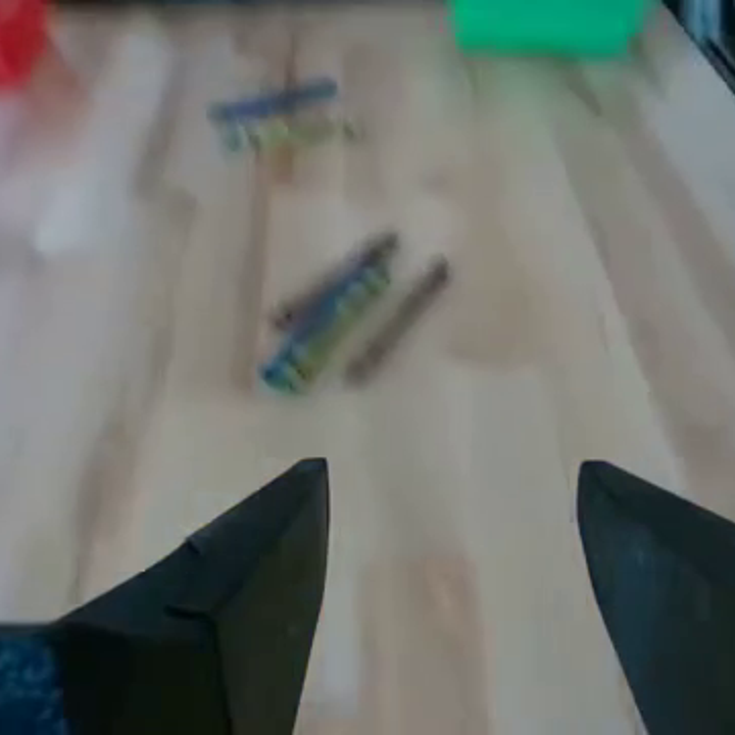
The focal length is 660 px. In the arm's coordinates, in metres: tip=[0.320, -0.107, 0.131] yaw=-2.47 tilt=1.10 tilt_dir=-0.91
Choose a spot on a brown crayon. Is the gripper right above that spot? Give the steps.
Brown crayon: pixel (433, 282)
Spot straight below the gripper: (425, 728)
Error right in the picture ≈ 0.010 m
Error up in the picture ≈ 0.205 m
Picture right, in the arm's axes = (cos(yaw), sin(yaw)) = (cos(-2.47), sin(-2.47)) = (-0.783, -0.622)
Picture up, in the arm's axes = (-sin(yaw), cos(yaw)) = (0.622, -0.783)
Move = error right × picture right + error up × picture up = 0.010 × (-0.783, -0.622) + 0.205 × (0.622, -0.783) = (0.120, -0.167) m
New position = tip + move = (0.320, -0.107) + (0.120, -0.167) = (0.440, -0.274) m
Length of the move = √(0.120² + (-0.167)²) = 0.206 m
Lined up (within 0.02 m)? 0.206 ≥ 0.02, so no
